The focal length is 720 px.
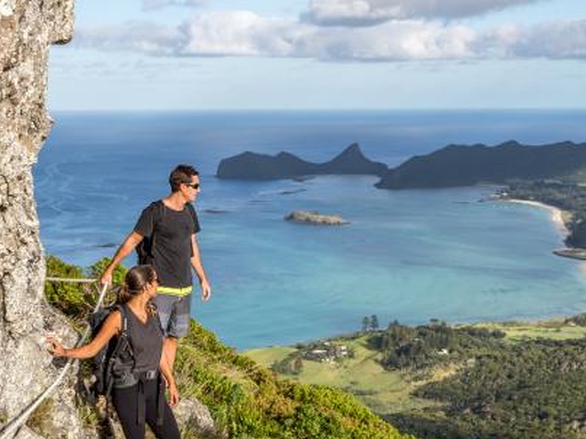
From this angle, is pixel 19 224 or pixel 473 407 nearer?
pixel 19 224

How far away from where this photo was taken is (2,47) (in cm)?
495

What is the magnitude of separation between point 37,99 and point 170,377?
2848 millimetres

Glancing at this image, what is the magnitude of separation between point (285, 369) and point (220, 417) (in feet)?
241

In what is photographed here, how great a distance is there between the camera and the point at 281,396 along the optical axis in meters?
10.5

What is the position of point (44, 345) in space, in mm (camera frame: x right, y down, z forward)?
(-1949, 984, 5790)

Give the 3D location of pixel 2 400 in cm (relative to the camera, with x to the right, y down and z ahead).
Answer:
(-209, 130, 534)

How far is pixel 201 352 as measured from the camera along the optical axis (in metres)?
10.6

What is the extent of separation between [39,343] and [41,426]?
0.62 metres

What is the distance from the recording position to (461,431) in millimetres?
62210

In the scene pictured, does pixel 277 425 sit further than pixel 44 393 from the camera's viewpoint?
Yes

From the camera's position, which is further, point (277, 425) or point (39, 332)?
point (277, 425)

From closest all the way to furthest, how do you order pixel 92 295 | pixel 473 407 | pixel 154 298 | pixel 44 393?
pixel 44 393 < pixel 154 298 < pixel 92 295 < pixel 473 407

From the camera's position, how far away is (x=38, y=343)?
5739 mm

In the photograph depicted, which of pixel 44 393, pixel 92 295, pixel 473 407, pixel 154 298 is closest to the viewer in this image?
pixel 44 393

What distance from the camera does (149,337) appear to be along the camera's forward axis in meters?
5.87

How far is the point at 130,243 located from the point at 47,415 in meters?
1.60

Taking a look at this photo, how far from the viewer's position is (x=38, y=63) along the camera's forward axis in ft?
18.3

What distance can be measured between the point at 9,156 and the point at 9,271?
835 mm

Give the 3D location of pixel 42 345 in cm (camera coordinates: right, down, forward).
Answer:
(-196, 98, 578)

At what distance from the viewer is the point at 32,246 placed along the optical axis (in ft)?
18.4

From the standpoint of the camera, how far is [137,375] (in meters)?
5.86

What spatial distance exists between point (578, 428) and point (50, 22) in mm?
67568
